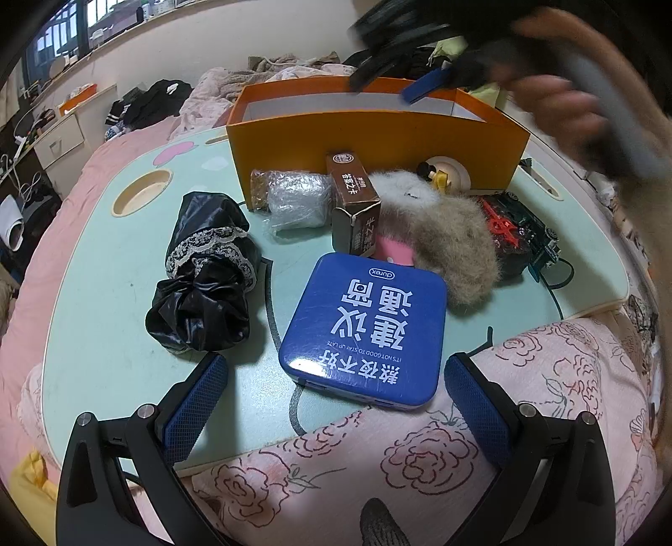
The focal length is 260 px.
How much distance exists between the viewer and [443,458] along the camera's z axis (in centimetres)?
7.6

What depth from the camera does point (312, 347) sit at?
10.1 centimetres

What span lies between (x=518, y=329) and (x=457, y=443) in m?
0.086

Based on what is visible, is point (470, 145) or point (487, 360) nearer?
point (487, 360)

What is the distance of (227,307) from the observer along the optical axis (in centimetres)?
10.2

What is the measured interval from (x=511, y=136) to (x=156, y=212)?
312mm

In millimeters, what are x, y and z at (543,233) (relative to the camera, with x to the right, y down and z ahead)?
(144, -34, 133)

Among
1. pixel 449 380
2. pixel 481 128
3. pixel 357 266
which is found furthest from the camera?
pixel 481 128

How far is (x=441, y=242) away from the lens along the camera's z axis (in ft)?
0.366

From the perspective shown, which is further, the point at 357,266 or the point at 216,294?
the point at 357,266

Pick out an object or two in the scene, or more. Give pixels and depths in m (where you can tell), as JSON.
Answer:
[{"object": "blue tin", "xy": [366, 332], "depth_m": 0.103}, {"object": "foil packet", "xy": [294, 198], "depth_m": 0.141}, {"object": "mint lap table", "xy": [97, 294]}, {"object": "floral quilt", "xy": [420, 454], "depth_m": 0.080}, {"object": "green toy car", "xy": [529, 235], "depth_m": 0.135}, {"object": "black lace pouch", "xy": [206, 273]}]

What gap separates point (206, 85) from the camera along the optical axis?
2.539 ft

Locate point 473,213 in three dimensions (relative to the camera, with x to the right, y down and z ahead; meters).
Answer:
(0.073, -0.037, 0.119)

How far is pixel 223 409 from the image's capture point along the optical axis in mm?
103

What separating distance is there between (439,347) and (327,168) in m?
0.119

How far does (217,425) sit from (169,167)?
270 mm

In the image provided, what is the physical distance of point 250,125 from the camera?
0.119 metres

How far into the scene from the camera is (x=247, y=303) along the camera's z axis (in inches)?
4.89
